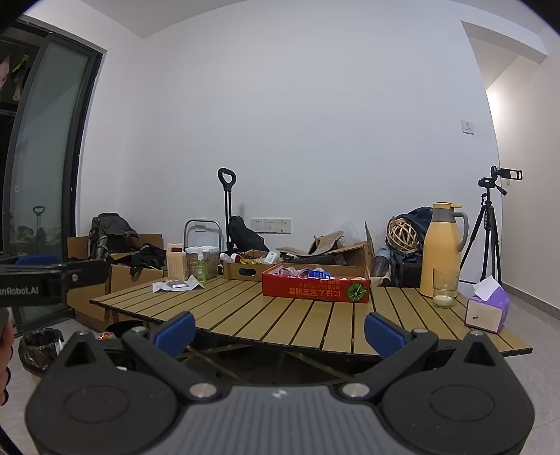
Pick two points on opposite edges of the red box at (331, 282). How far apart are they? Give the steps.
Real size ≈ 31.7 cm
Edge pixels: (262, 279), (369, 285)
Size in pixels = √((369 - 262)² + (285 - 279)²) = 107 px
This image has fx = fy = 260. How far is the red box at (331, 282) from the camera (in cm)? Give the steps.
Distance from the camera = focal length × real size / size in pixels = 260 × 31.7 / 107 = 77.0 cm
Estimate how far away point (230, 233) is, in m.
1.406
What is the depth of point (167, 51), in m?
1.636
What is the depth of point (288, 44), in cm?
140.8
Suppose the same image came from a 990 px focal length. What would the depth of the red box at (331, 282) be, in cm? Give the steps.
Distance from the camera = focal length × real size / size in pixels = 990 × 31.7 / 107 = 293.3 cm
